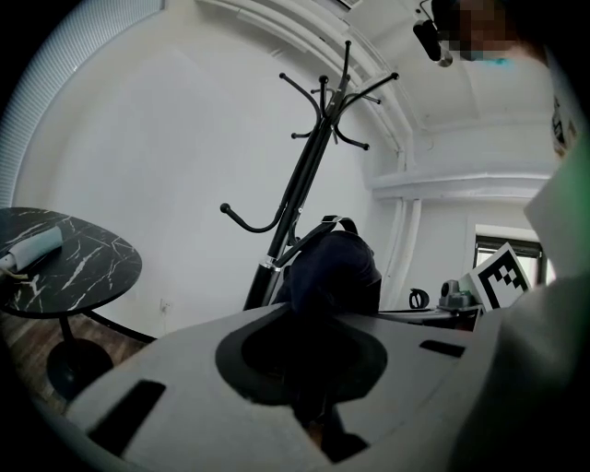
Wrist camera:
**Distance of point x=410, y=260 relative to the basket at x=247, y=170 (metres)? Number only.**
not in frame

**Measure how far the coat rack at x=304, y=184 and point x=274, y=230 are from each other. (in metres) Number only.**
0.696

